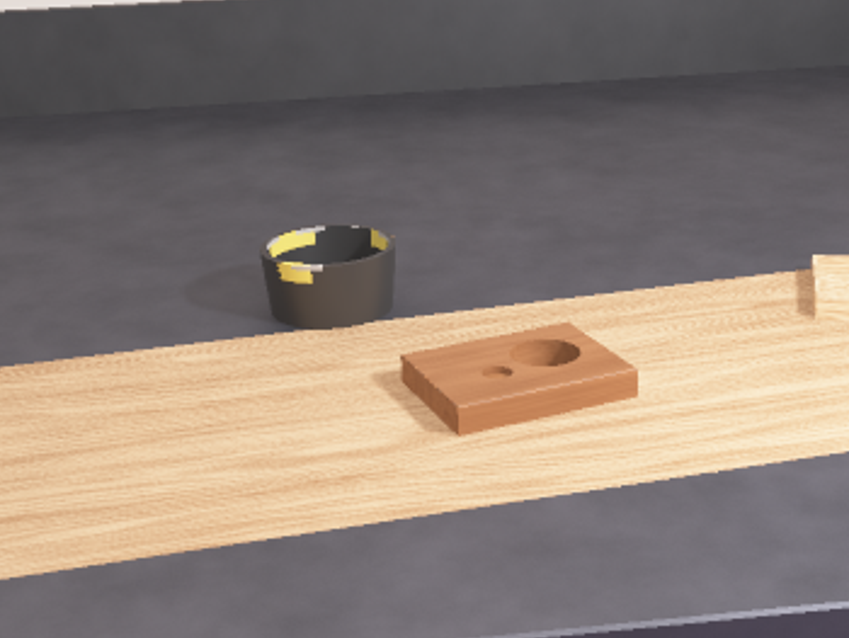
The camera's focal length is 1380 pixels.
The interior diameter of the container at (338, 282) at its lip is 8.5 cm.
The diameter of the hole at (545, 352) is 4.3 cm.
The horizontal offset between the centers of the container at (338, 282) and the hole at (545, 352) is 19.9 cm.
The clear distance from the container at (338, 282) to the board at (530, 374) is 10.0 cm.
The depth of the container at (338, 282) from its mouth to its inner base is 4.3 cm.
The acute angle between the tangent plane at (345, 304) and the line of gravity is 6°.
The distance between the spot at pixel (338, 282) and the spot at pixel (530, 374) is 17.6 cm.
